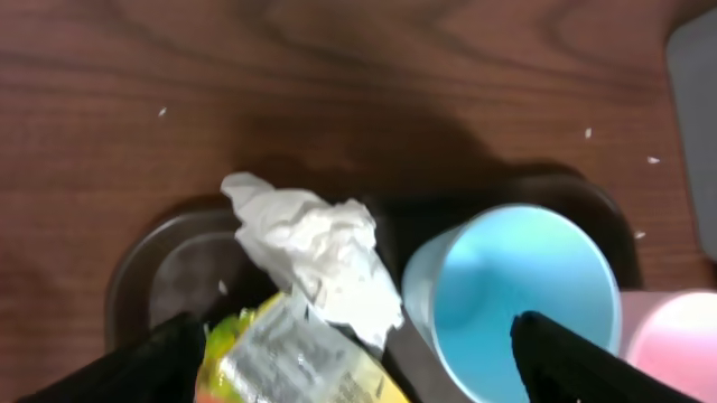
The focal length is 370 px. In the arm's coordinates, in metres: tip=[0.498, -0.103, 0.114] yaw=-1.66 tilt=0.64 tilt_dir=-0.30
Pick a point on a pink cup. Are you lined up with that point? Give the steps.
Pink cup: pixel (673, 345)
Going straight down, the gripper lands at: (330, 297)
Error right in the picture ≈ 0.141 m
Error up in the picture ≈ -0.016 m
Picture right, in the arm's axes = (cos(yaw), sin(yaw)) = (cos(-1.66), sin(-1.66)) = (-0.089, -0.996)
Picture up, in the arm's axes = (-sin(yaw), cos(yaw)) = (0.996, -0.089)
Move = error right * picture right + error up * picture up = 0.141 * (-0.089, -0.996) + (-0.016) * (0.996, -0.089) = (-0.028, -0.139) m
Goal = tip + move = (0.498, -0.103) + (-0.028, -0.139) = (0.470, -0.242) m
Length of the move = sqrt((-0.028)^2 + (-0.139)^2) = 0.142 m
Lined up (within 0.02 m)? 0.142 >= 0.02, so no
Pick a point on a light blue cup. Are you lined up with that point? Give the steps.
Light blue cup: pixel (472, 278)
Going straight down, the gripper lands at: (330, 297)
Error right in the picture ≈ 0.083 m
Error up in the picture ≈ 0.009 m
Picture right, in the arm's axes = (cos(yaw), sin(yaw)) = (cos(-1.66), sin(-1.66)) = (-0.089, -0.996)
Picture up, in the arm's axes = (-sin(yaw), cos(yaw)) = (0.996, -0.089)
Move = error right * picture right + error up * picture up = 0.083 * (-0.089, -0.996) + 0.009 * (0.996, -0.089) = (0.002, -0.083) m
Goal = tip + move = (0.498, -0.103) + (0.002, -0.083) = (0.500, -0.186) m
Length of the move = sqrt(0.002^2 + (-0.083)^2) = 0.083 m
Lined up (within 0.02 m)? 0.083 >= 0.02, so no
